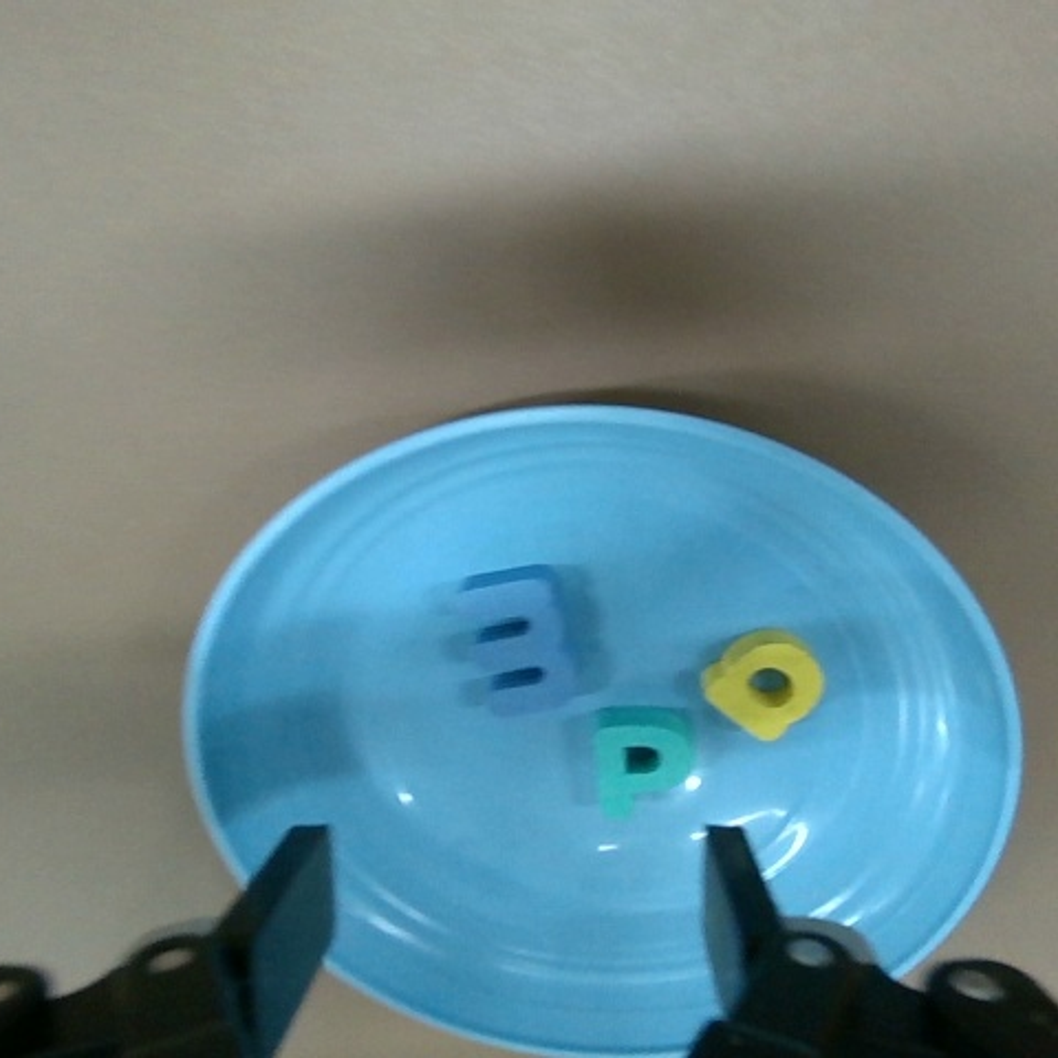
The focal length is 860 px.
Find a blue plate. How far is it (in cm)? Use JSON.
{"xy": [527, 915], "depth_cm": 24.2}
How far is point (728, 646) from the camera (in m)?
0.202
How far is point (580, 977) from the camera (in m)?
0.246
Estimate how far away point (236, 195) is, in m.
0.174
